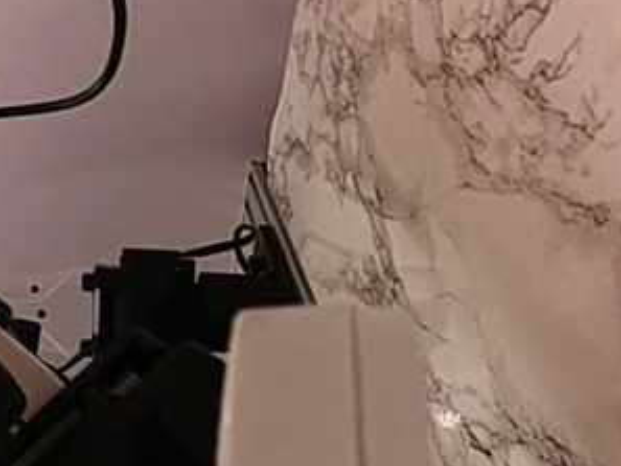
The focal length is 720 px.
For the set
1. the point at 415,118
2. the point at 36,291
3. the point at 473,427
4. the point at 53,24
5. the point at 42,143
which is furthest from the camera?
the point at 42,143

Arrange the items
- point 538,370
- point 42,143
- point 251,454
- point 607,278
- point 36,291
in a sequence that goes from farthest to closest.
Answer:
point 42,143
point 36,291
point 538,370
point 607,278
point 251,454

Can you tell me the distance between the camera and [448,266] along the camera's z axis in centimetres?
29.8

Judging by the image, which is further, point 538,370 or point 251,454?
point 538,370

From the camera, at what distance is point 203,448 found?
150mm

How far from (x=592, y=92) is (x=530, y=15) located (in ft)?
0.17

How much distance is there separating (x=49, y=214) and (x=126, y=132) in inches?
4.69

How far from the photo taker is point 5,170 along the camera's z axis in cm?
66.5

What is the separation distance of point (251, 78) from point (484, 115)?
423 mm

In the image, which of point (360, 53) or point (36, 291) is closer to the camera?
point (360, 53)

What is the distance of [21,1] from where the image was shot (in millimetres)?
595

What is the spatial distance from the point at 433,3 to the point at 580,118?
135mm

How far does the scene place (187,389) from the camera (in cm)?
15.7

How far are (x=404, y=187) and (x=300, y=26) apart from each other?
0.28 metres

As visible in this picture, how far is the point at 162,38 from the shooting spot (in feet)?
2.09

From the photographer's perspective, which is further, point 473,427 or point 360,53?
point 360,53

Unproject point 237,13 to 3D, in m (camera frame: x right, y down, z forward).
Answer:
(-0.066, -0.201, 0.637)

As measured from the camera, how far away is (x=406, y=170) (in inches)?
13.77

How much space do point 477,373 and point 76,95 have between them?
489 mm

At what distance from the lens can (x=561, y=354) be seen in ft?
0.70

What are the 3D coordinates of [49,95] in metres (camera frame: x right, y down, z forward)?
(-0.244, -0.132, 0.640)

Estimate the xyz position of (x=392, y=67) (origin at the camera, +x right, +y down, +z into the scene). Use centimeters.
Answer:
(4.3, -8.8, 37.7)

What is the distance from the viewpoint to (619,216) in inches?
7.64
